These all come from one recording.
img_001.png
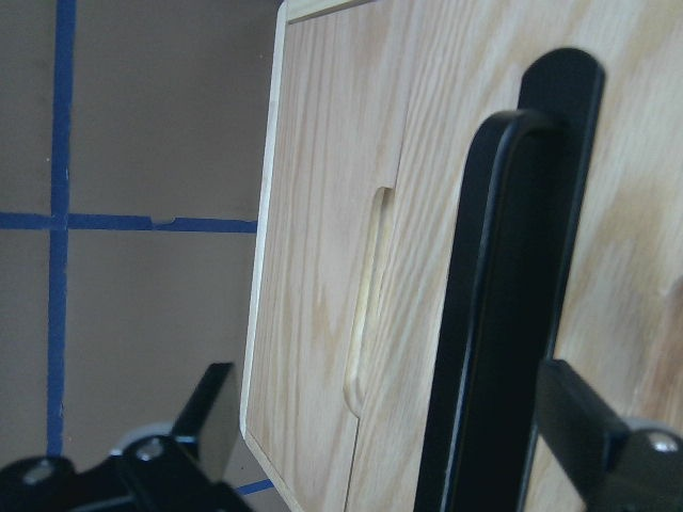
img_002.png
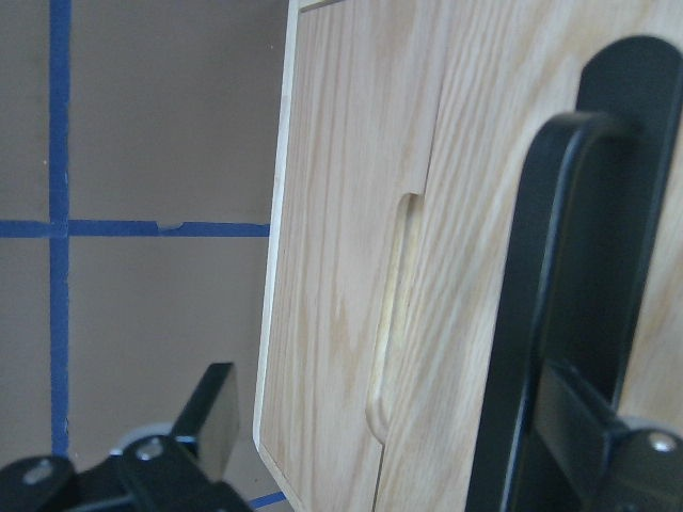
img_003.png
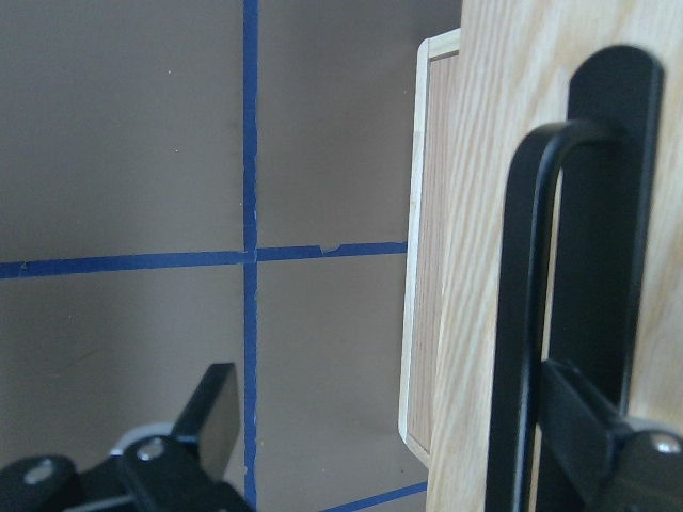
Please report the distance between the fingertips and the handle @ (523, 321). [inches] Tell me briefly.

Approximately 1.9 inches.

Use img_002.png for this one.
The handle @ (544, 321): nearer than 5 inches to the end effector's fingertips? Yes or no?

yes

